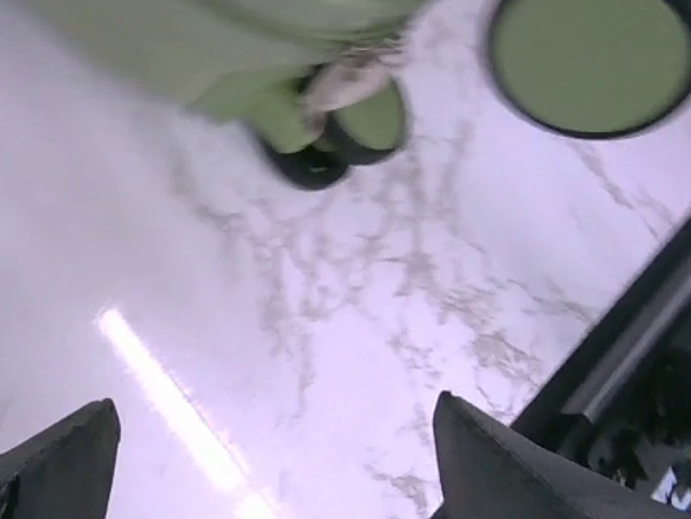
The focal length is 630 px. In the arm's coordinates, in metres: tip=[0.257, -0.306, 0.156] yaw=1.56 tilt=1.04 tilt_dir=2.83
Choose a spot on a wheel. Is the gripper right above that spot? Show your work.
Wheel: at (603, 29)
Spot straight below the gripper: (129, 404)
Error right in the image ≈ 0.063 m
Error up in the image ≈ 0.088 m
Image right, in the arm's axes = (cos(yaw), sin(yaw)) = (cos(1.56), sin(1.56)) = (0.011, 1.000)
Image up, in the arm's axes = (-sin(yaw), cos(yaw)) = (-1.000, 0.011)
Move = error right · image right + error up · image up = 0.063 · (0.011, 1.000) + 0.088 · (-1.000, 0.011) = (-0.087, 0.064) m
Goal = tip + move = (0.257, -0.306) + (-0.087, 0.064) = (0.170, -0.242) m
Length of the move = √((-0.087)² + 0.064²) = 0.108 m
Lined up (within 0.02 m)? 0.108 ≥ 0.02, so no
